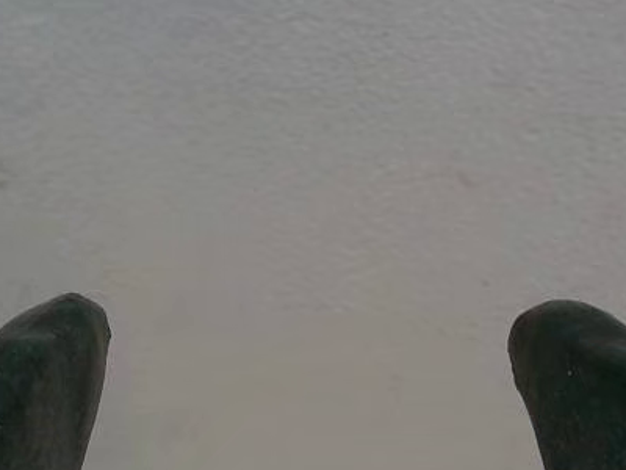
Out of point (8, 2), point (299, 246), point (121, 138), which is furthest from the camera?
point (299, 246)

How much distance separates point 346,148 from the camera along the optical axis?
23.4 cm

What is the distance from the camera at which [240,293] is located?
0.274 m

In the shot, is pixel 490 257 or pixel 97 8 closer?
pixel 97 8

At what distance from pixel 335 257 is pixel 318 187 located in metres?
0.035

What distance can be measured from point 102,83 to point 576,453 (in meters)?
0.185

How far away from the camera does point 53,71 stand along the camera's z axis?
209mm

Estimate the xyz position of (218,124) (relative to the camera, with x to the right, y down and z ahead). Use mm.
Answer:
(-34, -39, 225)

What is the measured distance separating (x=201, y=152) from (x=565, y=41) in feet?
0.416

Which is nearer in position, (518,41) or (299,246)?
(518,41)

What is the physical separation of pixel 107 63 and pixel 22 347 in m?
0.157

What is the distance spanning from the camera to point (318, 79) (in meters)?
0.218

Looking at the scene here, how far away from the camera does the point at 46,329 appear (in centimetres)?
8.0

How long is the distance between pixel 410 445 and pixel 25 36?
274mm

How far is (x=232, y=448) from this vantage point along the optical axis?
0.341 metres

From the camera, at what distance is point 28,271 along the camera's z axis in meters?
0.258

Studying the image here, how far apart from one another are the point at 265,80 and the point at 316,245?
0.239 feet

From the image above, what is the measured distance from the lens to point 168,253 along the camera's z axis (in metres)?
0.257

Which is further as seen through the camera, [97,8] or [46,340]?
[97,8]

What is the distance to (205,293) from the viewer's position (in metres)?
0.272

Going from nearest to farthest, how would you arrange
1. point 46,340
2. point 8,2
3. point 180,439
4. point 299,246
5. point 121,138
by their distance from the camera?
point 46,340 < point 8,2 < point 121,138 < point 299,246 < point 180,439

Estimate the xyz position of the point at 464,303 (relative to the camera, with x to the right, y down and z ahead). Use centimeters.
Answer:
(6.6, 3.0, 28.4)

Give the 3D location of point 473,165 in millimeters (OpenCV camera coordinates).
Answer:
(58, -25, 241)
